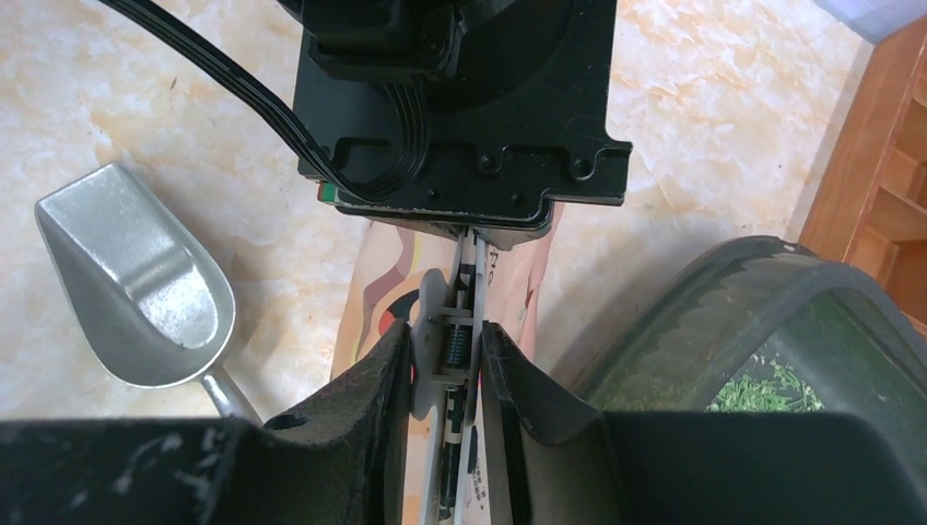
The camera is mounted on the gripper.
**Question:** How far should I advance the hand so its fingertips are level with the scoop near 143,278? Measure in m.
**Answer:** 0.106 m

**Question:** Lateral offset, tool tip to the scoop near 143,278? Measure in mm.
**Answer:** 199 mm left

